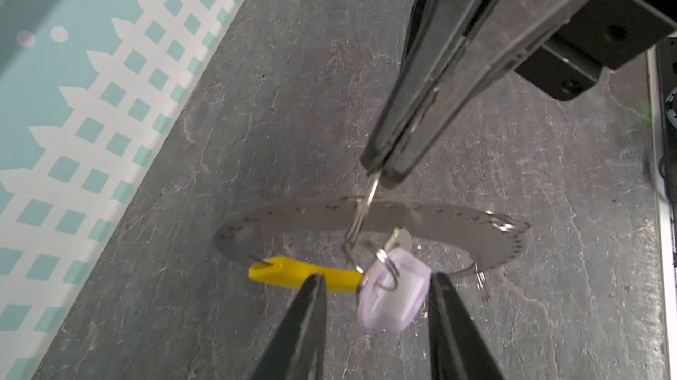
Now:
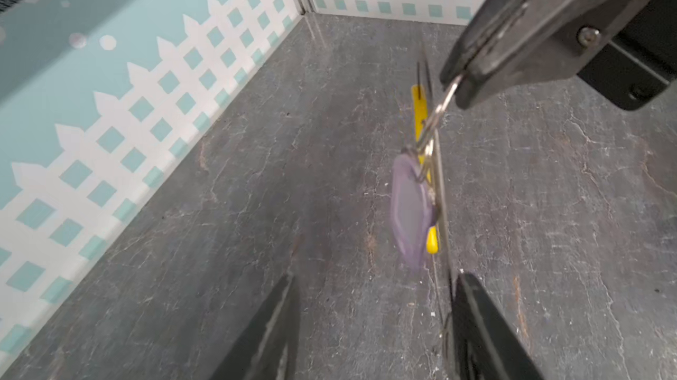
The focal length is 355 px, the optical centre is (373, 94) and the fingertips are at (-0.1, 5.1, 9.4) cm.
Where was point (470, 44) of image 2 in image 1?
[385, 143]
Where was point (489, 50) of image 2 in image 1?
[403, 147]
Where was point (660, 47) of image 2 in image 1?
[589, 44]
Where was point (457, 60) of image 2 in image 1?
[376, 157]
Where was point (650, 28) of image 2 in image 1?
[580, 28]
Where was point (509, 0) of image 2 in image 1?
[420, 85]
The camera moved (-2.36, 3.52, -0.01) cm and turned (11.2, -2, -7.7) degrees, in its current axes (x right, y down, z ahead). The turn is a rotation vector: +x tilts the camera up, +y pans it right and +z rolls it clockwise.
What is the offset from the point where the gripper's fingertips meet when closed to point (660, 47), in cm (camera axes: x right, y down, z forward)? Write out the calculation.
In image 1: (589, 44)
Lens distortion: small
Corrected for the turn = (589, 44) rotated by (-11.2, 2, 7.7) degrees = (606, 144)
Parallax in y = 144 − 47 = 97 px
Pixels from centre = 144 − 94 = 50 px
Depth = (focal length × move down − pixels from centre × move ahead) ÷ parallax = (355 × 3.52 − 50 × (-0.01)) ÷ 97 = (1249.6 − (-0.5)) ÷ 97 = 1250.1 ÷ 97 = 12.9 cm
Right of the camera = (x − centre x) × depth ÷ focal length = (660 − 373) × 12.9 ÷ 355 = 10.4 cm
Down from the camera = (y − centre y) × depth ÷ focal length = (47 − 94) × 12.9 ÷ 355 = -1.7 cm
Offset = (right, down, depth) − fingertips = (10.4, -1.7, 12.9) − (-0.1, 5.1, 9.4) = (10.5, -6.8, 3.5) cm
If I closed now, would that point be between the fingertips? no
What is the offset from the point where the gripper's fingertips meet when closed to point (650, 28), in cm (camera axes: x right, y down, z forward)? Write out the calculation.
In image 1: (580, 28)
Lens distortion: small
Corrected for the turn = (580, 28) rotated by (-11.2, 2, 7.7) degrees = (597, 127)
Parallax in y = 127 − 28 = 99 px
Pixels from centre = 127 − 94 = 33 px
Depth = (focal length × move down − pixels from centre × move ahead) ÷ parallax = (355 × 3.52 − 33 × (-0.01)) ÷ 99 = (1249.6 − (-0.33)) ÷ 99 = 1249.93 ÷ 99 = 12.6 cm
Right of the camera = (x − centre x) × depth ÷ focal length = (650 − 373) × 12.6 ÷ 355 = 9.8 cm
Down from the camera = (y − centre y) × depth ÷ focal length = (28 − 94) × 12.6 ÷ 355 = -2.3 cm
Offset = (right, down, depth) − fingertips = (9.8, -2.3, 12.6) − (-0.1, 5.1, 9.4) = (9.9, -7.4, 3.2) cm
If I closed now, would that point be between the fingertips? no
